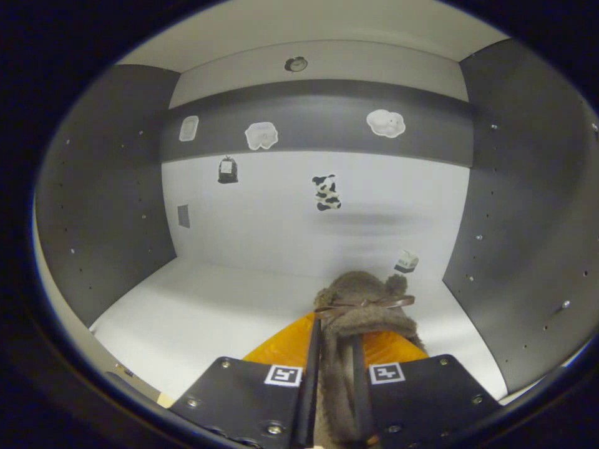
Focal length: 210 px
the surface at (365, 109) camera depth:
20 cm
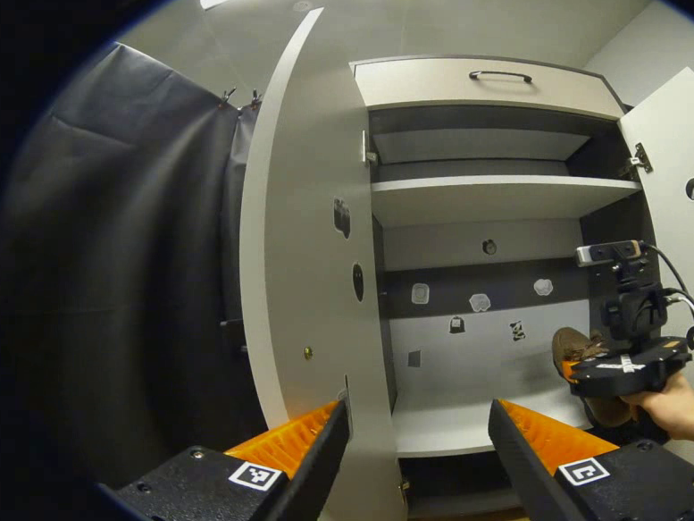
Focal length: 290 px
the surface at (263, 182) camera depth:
14 cm
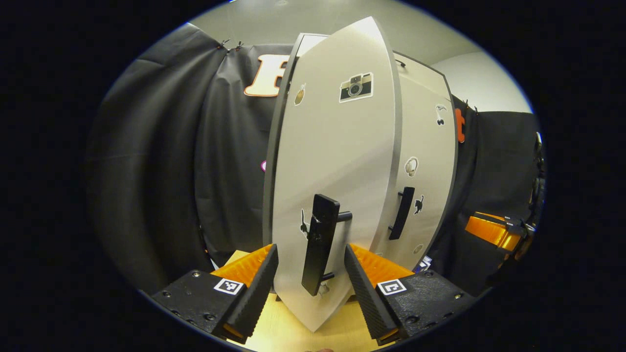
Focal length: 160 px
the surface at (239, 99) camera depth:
60 cm
